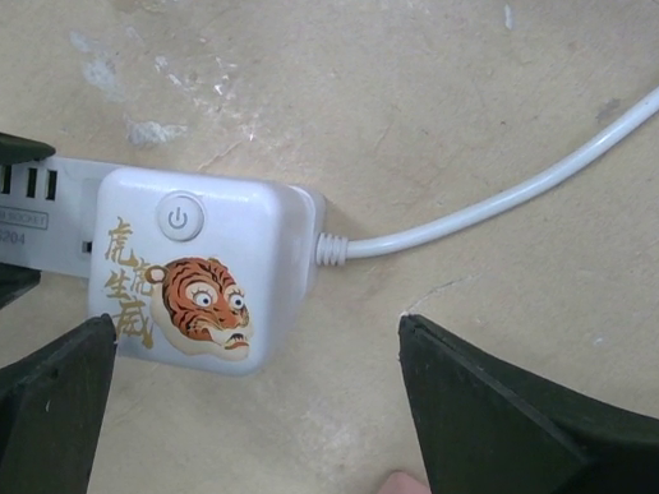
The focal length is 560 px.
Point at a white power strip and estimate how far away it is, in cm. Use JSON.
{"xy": [26, 202], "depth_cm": 23.5}
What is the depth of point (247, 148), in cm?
24.5
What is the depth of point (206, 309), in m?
0.157
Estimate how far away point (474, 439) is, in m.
0.094
